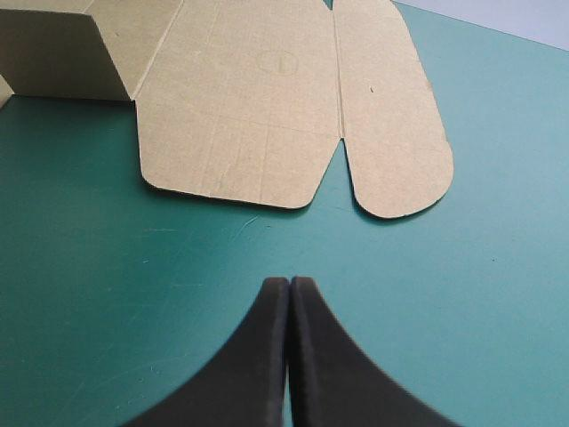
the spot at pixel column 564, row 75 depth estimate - 540 mm
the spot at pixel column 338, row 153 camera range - 374 mm
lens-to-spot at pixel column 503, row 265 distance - 311 mm
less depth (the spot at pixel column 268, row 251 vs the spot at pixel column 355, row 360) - The spot at pixel column 355, row 360
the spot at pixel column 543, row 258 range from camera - 321 mm
